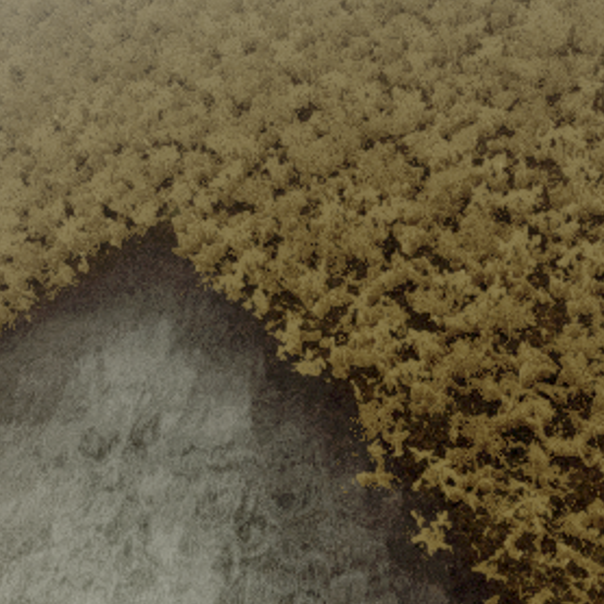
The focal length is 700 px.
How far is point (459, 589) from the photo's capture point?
784 centimetres

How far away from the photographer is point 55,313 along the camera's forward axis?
1156 cm

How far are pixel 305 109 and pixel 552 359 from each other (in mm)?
6592

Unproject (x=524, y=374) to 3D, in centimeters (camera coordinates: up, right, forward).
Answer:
(-78, 262, 859)

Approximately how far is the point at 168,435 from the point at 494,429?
4342 millimetres

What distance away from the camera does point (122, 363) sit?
10.7 m

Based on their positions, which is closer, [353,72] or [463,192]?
[463,192]

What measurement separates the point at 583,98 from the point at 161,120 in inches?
302

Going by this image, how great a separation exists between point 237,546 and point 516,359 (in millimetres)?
3985

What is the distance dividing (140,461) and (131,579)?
1407 millimetres

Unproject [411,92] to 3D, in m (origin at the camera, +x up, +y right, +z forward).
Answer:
(3.71, 1.92, 11.79)

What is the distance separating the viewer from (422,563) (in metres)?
8.07

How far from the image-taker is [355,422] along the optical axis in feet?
29.9

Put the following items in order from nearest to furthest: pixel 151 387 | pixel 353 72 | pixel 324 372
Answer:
1. pixel 324 372
2. pixel 151 387
3. pixel 353 72

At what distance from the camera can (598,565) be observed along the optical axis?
7.33 m

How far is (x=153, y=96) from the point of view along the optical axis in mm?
14038

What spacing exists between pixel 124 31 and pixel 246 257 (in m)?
9.13

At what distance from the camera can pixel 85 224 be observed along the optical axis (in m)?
12.1

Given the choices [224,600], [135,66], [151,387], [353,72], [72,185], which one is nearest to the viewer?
[224,600]

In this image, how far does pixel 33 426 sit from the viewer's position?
34.4 feet

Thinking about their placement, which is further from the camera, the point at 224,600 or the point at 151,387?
the point at 151,387

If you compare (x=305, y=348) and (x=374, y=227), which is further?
(x=374, y=227)

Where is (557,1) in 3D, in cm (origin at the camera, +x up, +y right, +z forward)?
(551, 466, 1206)
